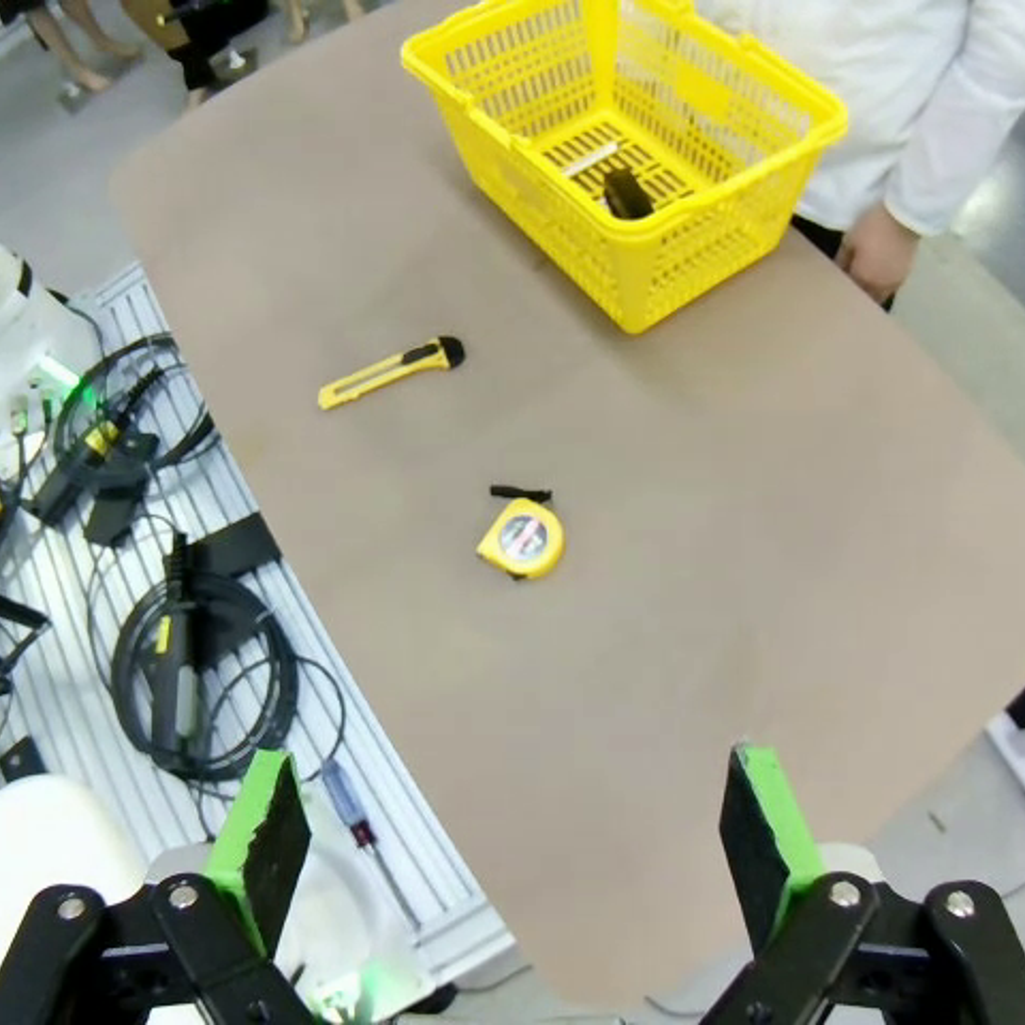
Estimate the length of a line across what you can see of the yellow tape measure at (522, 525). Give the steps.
Real size ≈ 7.1 cm
Endpoints: (516, 577), (527, 492)
Size in the image = sqrt((527 - 516)^2 + (577 - 492)^2) = 86 px
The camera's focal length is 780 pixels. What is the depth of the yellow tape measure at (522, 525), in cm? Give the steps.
Distance = focal length * real size / size in the image = 780 * 7.1 / 86 = 64.4 cm
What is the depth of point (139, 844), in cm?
73.0
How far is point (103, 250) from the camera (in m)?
2.154
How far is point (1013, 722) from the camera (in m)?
1.327
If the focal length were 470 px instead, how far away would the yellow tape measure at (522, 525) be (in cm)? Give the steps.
Distance = focal length * real size / size in the image = 470 * 7.1 / 86 = 38.8 cm
